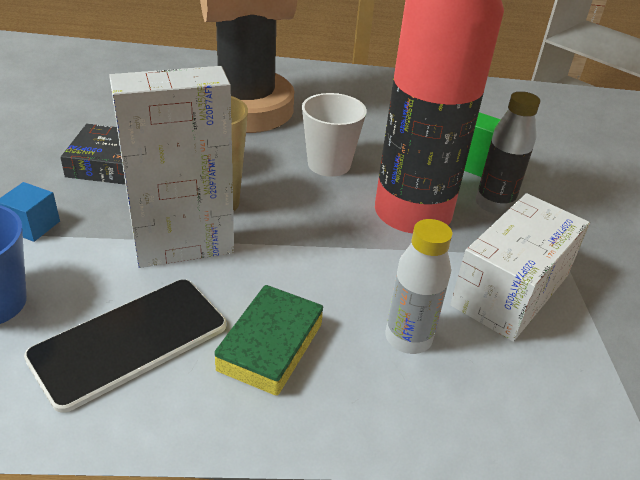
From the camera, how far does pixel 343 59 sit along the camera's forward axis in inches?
119.90

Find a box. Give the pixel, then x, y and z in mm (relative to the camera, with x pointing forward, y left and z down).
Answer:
(176, 161), at (568, 125, -68)

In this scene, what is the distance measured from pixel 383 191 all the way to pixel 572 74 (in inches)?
77.66

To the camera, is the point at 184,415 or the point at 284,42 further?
the point at 284,42

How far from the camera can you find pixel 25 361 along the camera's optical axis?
536 millimetres

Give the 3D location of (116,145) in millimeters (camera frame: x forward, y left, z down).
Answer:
(742, 231, -107)

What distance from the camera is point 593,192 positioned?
0.786 metres

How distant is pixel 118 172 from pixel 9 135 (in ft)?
0.587

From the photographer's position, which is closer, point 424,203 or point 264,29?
point 424,203

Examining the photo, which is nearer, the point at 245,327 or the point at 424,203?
the point at 245,327

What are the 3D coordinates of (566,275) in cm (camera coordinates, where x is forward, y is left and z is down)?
(65.5, -24.7, 3.6)

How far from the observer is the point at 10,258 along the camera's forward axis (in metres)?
0.529

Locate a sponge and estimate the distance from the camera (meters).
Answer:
[269, 339], 0.539 meters

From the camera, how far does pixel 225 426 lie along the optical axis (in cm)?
50.1

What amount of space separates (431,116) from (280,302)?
224mm

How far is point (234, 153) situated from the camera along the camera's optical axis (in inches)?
25.70

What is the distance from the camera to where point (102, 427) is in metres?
0.493

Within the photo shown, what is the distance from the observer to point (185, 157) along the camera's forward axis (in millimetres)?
568

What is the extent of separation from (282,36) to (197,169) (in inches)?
109.67
